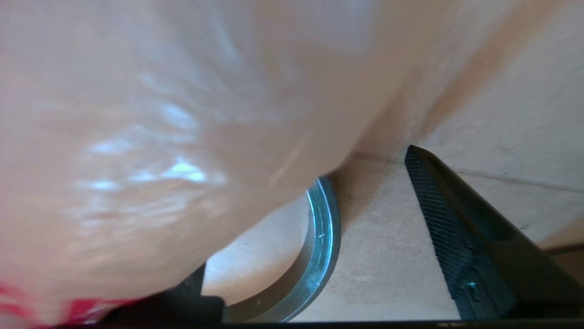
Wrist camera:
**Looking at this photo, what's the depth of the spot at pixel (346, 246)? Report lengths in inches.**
About 6.3 inches.

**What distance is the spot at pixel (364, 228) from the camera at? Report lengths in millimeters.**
Depth: 148 millimeters.

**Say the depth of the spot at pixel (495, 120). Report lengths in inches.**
Maybe 4.5 inches.

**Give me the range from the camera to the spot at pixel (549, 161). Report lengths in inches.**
Maybe 5.1 inches.

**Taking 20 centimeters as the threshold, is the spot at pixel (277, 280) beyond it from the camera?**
no

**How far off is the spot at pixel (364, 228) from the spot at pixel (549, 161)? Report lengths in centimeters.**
It comes to 8.8 centimeters.

